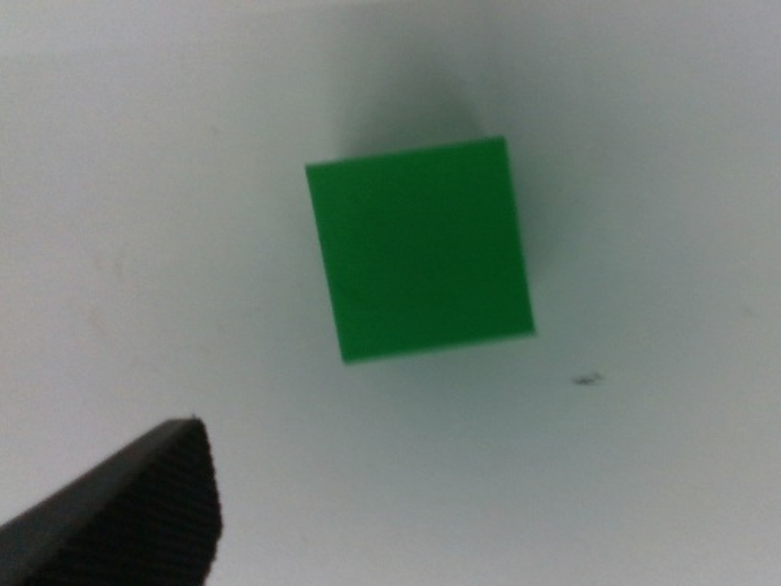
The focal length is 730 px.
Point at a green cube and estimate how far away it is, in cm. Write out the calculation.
Location: (415, 209)
Endpoints: (405, 151), (435, 348)
Span in pixels = sqrt((435 - 405)^2 + (348 - 151)^2) = 199 px
Physical span: about 4.8 cm
Depth = focal length * physical span / span in pixels = 730 * 4.8 / 199 = 17.6 cm
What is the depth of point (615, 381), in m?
0.232
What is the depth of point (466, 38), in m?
0.220
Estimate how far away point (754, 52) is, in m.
0.224
